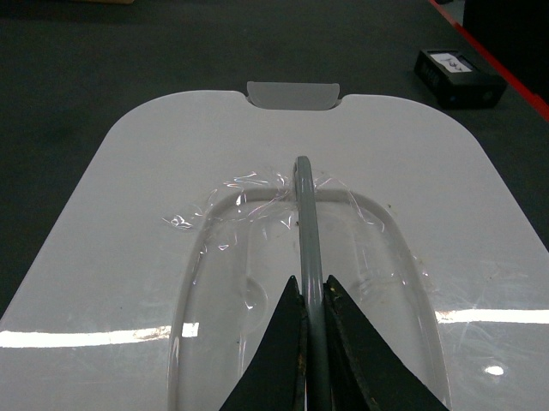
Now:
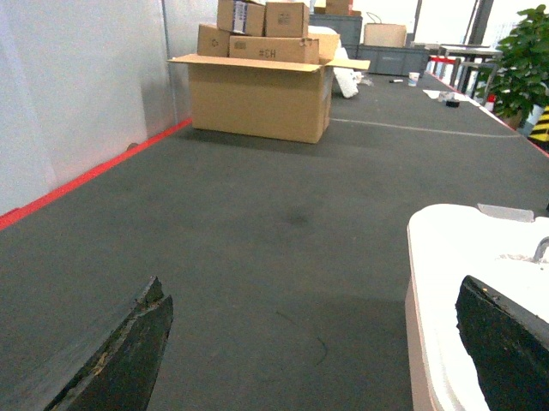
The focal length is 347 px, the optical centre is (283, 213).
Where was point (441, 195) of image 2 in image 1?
[290, 66]
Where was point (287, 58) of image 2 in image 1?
out of view
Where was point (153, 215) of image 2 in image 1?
out of view
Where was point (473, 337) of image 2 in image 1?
on the gripper
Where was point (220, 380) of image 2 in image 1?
out of view
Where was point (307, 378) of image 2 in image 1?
out of view
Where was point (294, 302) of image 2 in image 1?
out of view
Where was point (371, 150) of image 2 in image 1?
[209, 7]
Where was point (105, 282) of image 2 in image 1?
out of view
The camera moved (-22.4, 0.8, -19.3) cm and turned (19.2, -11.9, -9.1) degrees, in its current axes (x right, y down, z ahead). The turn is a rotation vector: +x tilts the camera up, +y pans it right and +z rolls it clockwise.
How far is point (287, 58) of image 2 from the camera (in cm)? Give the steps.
In image 1: out of view, so can't triangulate
Estimated depth ≈ 107.9 cm
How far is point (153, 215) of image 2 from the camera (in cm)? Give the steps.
In image 1: out of view, so can't triangulate
Estimated depth ≈ 72.3 cm
